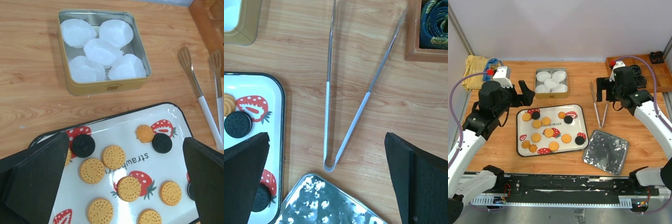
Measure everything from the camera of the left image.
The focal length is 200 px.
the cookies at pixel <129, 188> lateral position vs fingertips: 0.007m right
